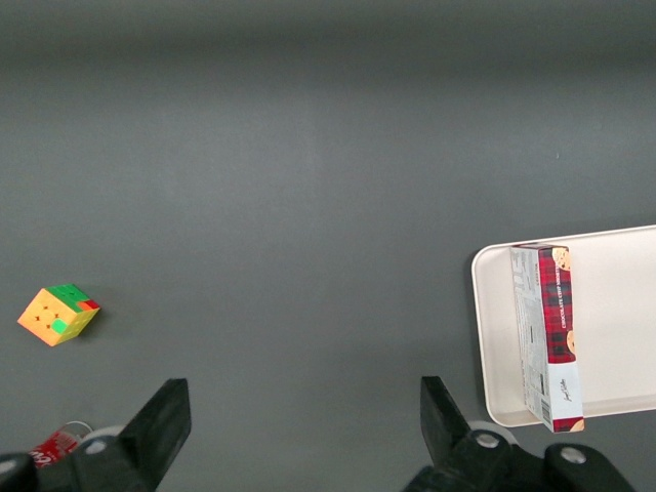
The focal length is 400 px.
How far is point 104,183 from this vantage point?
1.882ft

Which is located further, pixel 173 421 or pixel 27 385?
pixel 27 385

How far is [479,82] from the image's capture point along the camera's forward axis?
0.572 metres

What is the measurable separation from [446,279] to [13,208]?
63.7 centimetres

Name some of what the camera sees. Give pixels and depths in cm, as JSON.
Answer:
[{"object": "tray", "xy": [625, 308], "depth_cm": 57.9}]

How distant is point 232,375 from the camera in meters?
0.580

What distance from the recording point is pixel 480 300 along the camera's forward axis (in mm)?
578

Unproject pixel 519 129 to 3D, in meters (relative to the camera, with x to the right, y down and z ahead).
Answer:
(0.273, -0.177, 0.574)

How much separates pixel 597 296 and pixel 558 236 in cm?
10.6

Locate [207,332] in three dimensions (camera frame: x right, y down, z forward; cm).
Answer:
(-18.0, 11.8, 57.9)

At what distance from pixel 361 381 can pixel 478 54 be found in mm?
504

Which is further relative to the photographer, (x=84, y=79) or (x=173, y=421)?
(x=84, y=79)

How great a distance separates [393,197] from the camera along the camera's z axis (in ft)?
1.889

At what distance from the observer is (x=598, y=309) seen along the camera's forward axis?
1.900 feet

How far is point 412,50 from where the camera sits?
1.874ft

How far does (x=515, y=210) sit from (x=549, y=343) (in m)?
0.194

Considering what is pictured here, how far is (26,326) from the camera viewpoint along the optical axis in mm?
533
